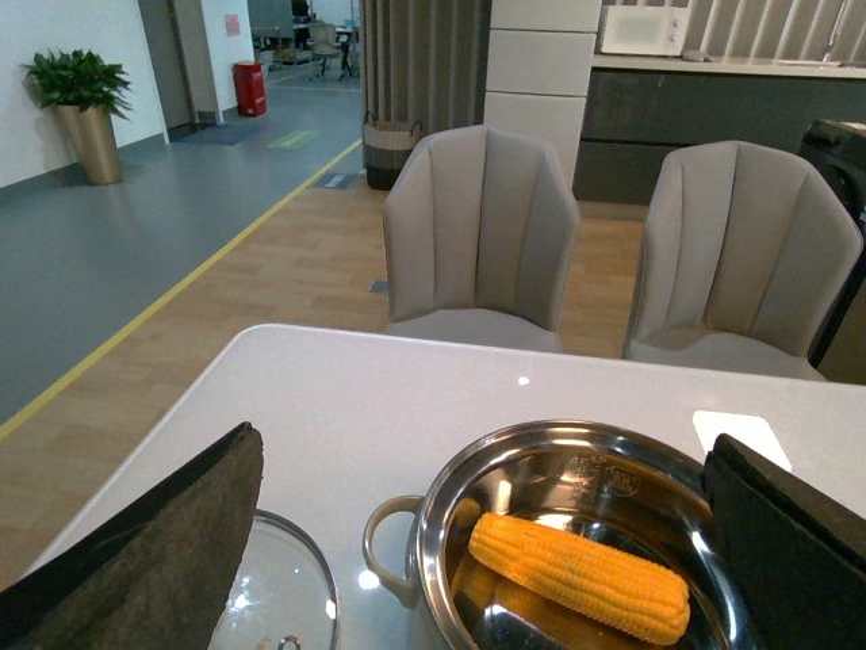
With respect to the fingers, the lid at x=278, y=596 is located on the left.
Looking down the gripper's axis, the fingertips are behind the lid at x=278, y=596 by 8 inches.
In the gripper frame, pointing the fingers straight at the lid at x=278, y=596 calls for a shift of 6 inches to the left and 14 inches down.
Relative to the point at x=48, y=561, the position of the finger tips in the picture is higher.
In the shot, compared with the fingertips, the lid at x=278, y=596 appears lower.
